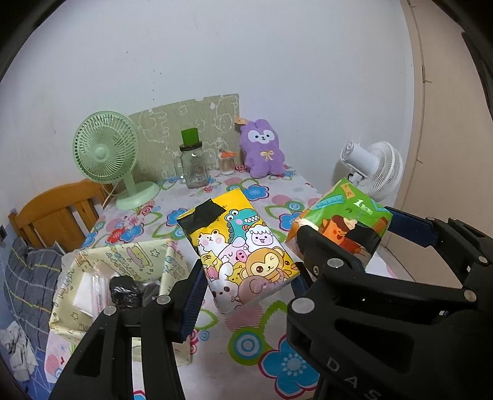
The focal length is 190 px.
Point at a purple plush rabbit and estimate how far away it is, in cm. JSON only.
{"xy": [263, 151], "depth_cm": 59.0}
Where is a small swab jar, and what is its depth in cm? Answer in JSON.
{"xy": [226, 163], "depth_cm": 63.5}
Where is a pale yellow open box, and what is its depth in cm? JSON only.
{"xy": [117, 289], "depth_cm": 20.9}
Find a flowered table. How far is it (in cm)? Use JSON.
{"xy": [246, 342], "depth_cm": 21.3}
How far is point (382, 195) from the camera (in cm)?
61.8
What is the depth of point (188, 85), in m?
0.520
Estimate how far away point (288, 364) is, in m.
0.181
